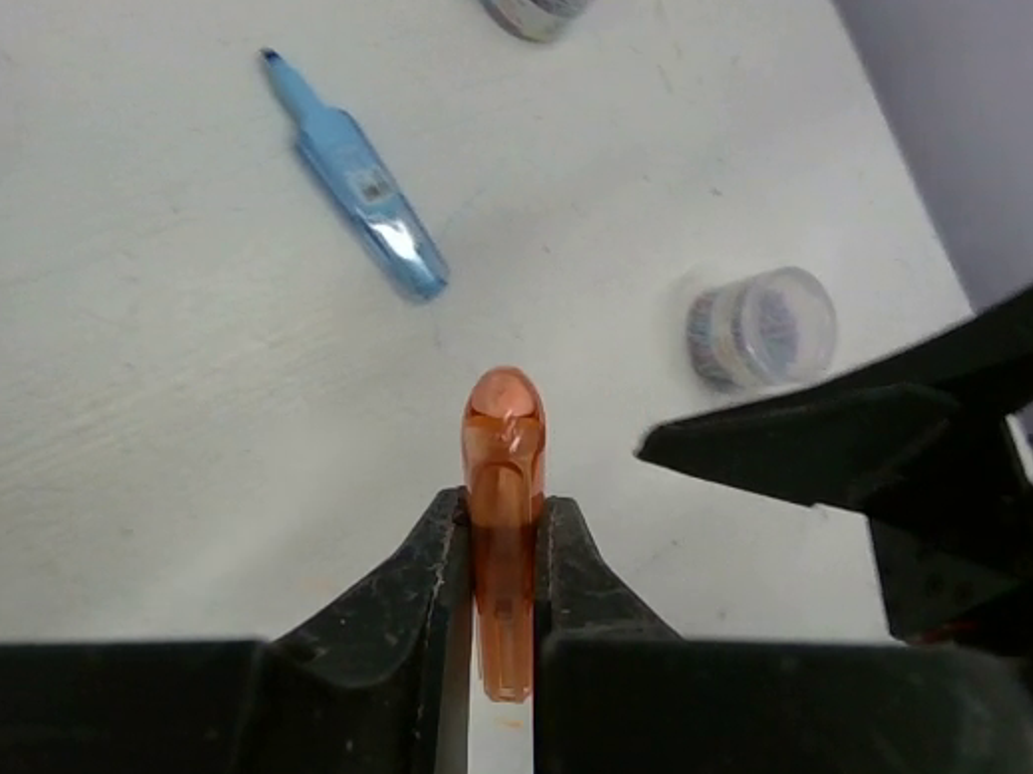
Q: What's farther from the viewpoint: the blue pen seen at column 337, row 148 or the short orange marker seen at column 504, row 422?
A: the blue pen
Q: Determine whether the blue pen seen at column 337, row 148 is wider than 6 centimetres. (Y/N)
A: N
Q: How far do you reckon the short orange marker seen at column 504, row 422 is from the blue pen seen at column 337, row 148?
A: approximately 9.4 inches
